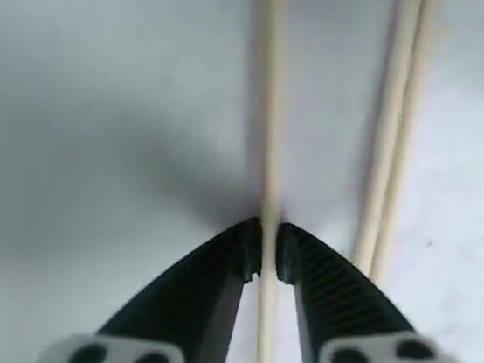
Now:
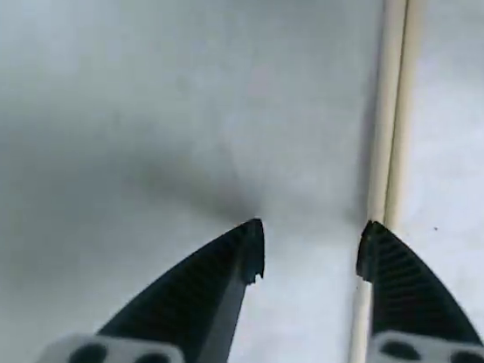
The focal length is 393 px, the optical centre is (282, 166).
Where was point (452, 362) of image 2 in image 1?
on the gripper
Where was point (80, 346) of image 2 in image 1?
on the gripper
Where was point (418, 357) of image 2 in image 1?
on the gripper
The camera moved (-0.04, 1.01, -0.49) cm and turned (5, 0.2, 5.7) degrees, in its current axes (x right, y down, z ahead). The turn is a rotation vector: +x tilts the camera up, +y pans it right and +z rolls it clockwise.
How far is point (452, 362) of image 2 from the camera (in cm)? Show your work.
Same point in image 1: it moves with the camera, so can't triangulate
Depth by eye ≈ 7.6 cm
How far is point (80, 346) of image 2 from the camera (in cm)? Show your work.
Same point in image 1: it moves with the camera, so can't triangulate
Depth by eye ≈ 7.6 cm
